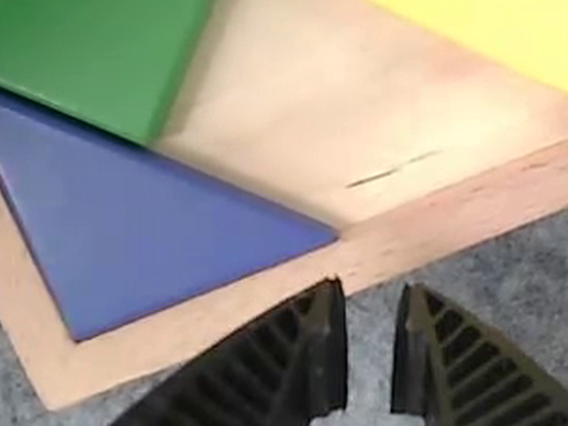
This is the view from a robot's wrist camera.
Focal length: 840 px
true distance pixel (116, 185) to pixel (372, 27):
5.1 cm
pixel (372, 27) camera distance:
14.6 cm
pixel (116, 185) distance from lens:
14.6 cm
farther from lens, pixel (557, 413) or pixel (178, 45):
Pixel (178, 45)
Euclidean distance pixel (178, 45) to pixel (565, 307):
8.5 cm
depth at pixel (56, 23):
14.1 cm
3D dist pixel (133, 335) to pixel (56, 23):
5.4 cm
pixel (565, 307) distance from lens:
15.5 cm
